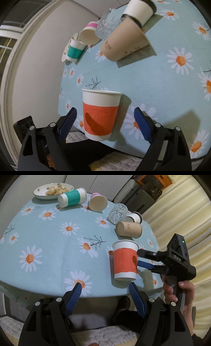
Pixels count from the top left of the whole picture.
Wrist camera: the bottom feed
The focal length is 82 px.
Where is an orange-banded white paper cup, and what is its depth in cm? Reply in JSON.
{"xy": [125, 260], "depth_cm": 17.8}
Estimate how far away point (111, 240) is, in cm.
26.0
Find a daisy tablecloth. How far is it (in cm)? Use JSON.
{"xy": [52, 243], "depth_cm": 16.3}
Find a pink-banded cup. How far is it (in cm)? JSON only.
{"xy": [98, 202], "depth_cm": 24.7}
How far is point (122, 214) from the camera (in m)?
0.268
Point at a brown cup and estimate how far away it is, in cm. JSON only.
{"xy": [130, 229], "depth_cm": 25.6}
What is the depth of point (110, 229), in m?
0.280
